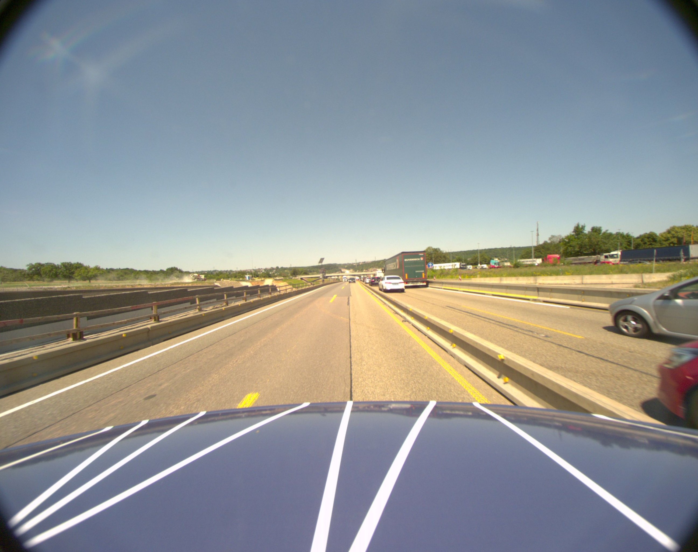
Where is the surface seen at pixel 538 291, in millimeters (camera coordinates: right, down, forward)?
(8920, 619, 11585)

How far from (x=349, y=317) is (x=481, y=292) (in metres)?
11.3

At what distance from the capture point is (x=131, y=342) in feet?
19.3

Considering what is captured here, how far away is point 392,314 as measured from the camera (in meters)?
10.3

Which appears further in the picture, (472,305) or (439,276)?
(439,276)

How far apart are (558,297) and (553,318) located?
3.21 metres

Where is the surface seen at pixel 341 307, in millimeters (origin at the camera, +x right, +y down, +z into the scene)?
(-439, 1513, 12804)

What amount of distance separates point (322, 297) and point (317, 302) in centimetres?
348

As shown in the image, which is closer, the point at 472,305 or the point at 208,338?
the point at 208,338

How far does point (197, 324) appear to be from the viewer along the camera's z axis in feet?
27.7

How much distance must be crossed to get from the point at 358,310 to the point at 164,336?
736cm

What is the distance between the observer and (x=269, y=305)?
1570cm

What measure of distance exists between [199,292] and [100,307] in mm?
21770

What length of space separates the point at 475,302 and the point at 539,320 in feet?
16.2

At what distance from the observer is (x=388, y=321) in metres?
8.76

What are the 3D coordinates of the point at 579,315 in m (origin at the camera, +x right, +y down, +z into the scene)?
(7.90, 1.27, 8.46)

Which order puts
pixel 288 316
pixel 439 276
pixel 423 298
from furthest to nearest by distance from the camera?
pixel 439 276
pixel 423 298
pixel 288 316

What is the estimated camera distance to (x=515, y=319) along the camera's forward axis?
833cm

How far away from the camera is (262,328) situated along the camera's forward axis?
8.34 meters

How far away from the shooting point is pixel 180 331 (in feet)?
24.8

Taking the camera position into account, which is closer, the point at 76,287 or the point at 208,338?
the point at 208,338

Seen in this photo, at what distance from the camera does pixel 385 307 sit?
40.6 feet

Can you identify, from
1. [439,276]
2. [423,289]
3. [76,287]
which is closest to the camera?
[423,289]
